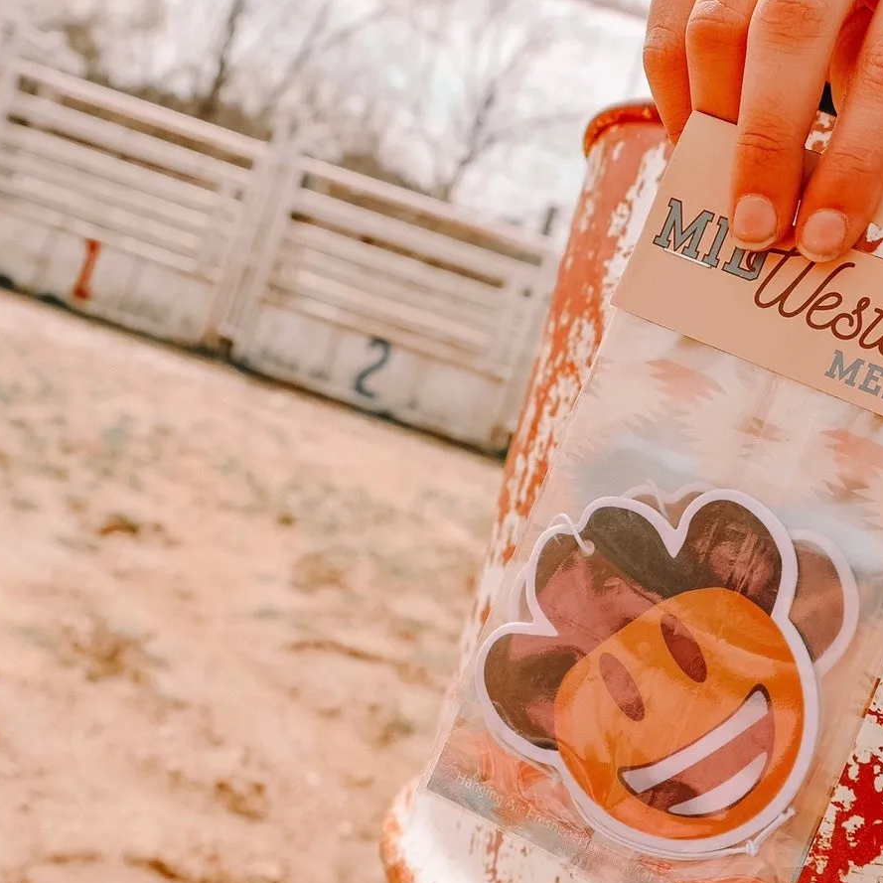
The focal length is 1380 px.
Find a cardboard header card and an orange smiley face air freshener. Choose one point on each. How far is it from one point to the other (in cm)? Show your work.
Cardboard header card: at (851, 305), depth ≈ 31.0 cm
Orange smiley face air freshener: at (670, 666), depth ≈ 32.2 cm
Difference across the image ≈ 9.2 cm
Depth difference = 32.2 - 31.0 = 1.2 cm
Total distance = √(difference across the image² + depth difference²) = √(9.2² + 1.2²) = 9.3 cm
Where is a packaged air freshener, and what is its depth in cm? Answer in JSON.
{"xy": [734, 540], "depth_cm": 31.7}
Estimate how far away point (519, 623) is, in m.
0.334
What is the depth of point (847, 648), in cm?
31.5
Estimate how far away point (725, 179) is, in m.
0.313
